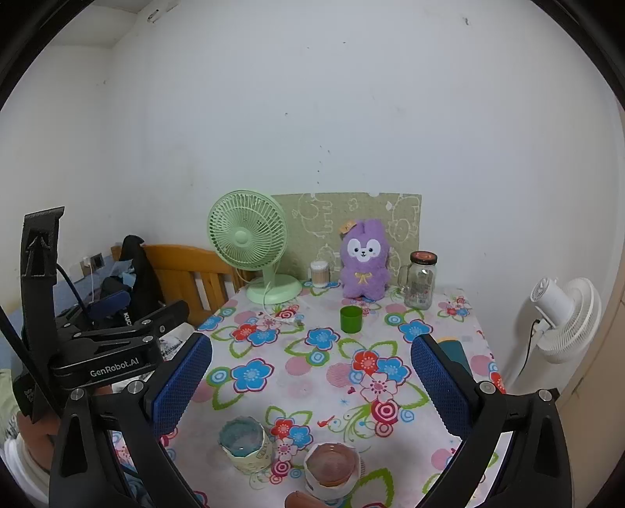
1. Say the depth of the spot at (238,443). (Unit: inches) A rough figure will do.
9
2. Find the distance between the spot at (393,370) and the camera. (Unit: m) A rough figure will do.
0.41
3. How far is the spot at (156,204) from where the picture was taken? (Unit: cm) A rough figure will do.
88
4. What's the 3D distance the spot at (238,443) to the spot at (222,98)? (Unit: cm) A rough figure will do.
92
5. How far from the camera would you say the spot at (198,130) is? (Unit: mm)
705
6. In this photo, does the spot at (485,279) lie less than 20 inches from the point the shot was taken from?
No.
